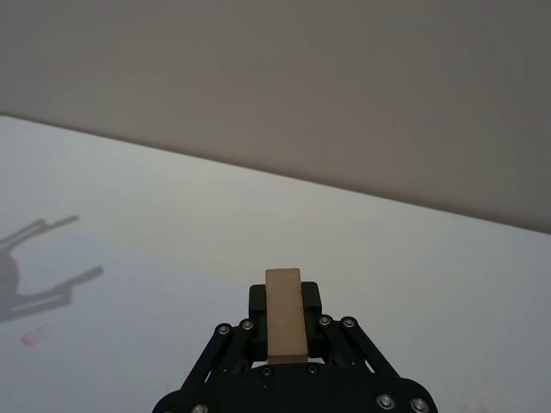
**Question:** How far away does the stamp located at column 284, row 314 sit from the point where this was shot? I need it in inches.
**Answer:** Around 5.8 inches.

**Question:** the surface at column 204, row 174 or the surface at column 306, row 53 nearer to camera
**Answer:** The surface at column 306, row 53.

**Question:** The surface at column 448, row 16 nearer to the lens than the surface at column 527, row 143? Yes or no?
**Answer:** Yes.

**Question:** Pick the nearer of the surface at column 313, row 273 and the surface at column 244, row 208.
**Answer:** The surface at column 313, row 273.

**Question:** Distance of the stamp located at column 284, row 314 relative to the surface at column 527, row 143? I need it in inches.
**Answer:** Around 10.6 inches.

**Question:** The surface at column 116, row 327 is how far from the camera? I need it in inches.
**Answer:** Around 9.8 inches.

**Question:** Between the surface at column 448, row 16 and the surface at column 204, row 174, what's the distance? I need it in inches.
**Answer:** Around 10.5 inches.

